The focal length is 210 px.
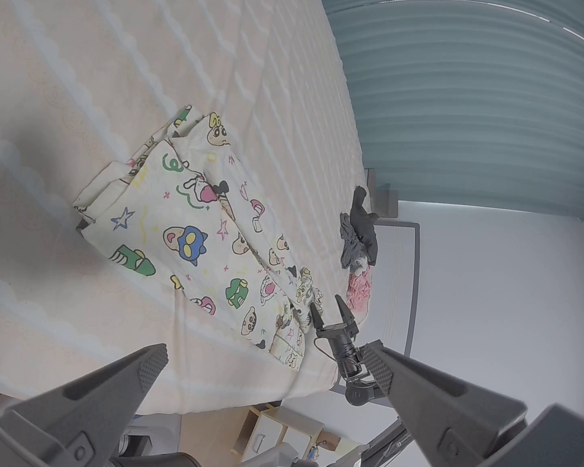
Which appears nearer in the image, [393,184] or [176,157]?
[176,157]

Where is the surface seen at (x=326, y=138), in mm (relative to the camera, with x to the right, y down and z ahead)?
(119, -318, 675)

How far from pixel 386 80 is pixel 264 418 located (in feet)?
7.506

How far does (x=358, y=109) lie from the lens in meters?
1.414

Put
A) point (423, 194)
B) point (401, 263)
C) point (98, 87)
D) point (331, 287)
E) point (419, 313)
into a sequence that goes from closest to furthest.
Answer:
1. point (98, 87)
2. point (331, 287)
3. point (419, 313)
4. point (401, 263)
5. point (423, 194)

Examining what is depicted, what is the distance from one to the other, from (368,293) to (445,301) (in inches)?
27.96

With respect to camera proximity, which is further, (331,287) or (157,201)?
(331,287)

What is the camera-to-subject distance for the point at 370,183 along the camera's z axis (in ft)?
6.255

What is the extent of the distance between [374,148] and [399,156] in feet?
0.744

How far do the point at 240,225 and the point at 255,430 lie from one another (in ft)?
4.655

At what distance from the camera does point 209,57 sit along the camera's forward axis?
0.222m

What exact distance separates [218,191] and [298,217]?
11.61 inches

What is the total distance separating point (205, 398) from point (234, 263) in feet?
0.712

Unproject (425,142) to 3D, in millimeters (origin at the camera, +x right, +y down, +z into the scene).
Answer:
(1051, -708, 1435)

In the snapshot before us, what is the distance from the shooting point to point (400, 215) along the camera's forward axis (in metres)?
1.904

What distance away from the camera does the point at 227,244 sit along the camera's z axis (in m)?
0.261

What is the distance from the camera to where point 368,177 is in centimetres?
191.0

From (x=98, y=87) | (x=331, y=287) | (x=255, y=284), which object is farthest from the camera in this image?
(x=331, y=287)

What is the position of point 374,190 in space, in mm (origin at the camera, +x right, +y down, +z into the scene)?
(817, -423, 1998)

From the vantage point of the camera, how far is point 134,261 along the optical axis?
6.16 inches

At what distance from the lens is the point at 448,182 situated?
64.55 inches

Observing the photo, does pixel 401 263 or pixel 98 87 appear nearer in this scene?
pixel 98 87

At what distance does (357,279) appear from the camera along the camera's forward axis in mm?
1139
